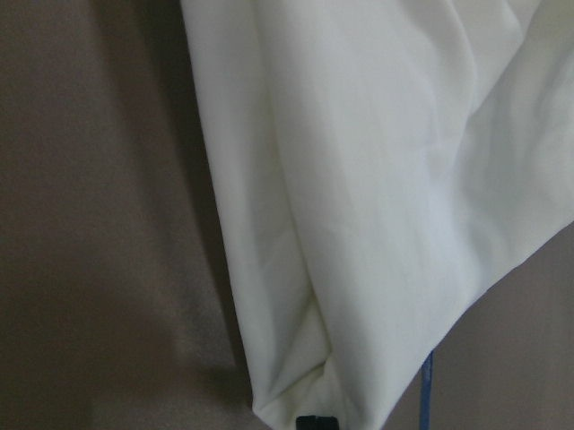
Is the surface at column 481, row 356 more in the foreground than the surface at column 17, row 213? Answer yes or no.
no
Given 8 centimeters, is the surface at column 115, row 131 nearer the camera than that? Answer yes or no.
no
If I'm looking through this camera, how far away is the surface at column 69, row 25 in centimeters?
It's 12 centimeters away.
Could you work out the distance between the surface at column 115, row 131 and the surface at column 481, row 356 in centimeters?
Best guess: 28 centimeters.
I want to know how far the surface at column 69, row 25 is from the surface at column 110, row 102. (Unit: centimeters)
About 2 centimeters.
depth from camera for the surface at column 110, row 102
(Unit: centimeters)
About 13 centimeters.
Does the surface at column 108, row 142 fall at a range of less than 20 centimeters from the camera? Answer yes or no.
yes
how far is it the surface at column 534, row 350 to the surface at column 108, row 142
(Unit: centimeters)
Looks like 38 centimeters.
